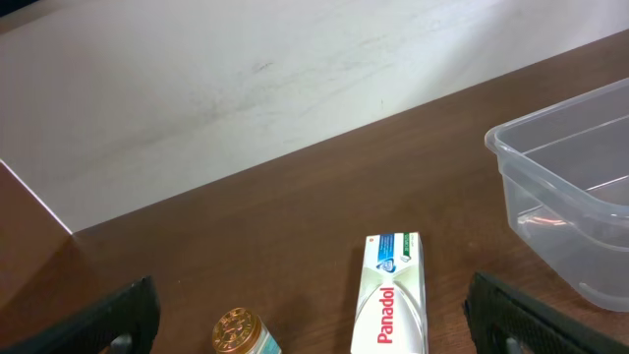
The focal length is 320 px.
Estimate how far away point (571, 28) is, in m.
0.574
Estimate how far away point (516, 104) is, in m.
0.491
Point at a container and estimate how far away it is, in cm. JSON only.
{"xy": [241, 335], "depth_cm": 22.9}
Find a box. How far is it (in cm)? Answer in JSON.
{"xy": [389, 324], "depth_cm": 23.3}
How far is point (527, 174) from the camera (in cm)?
22.2
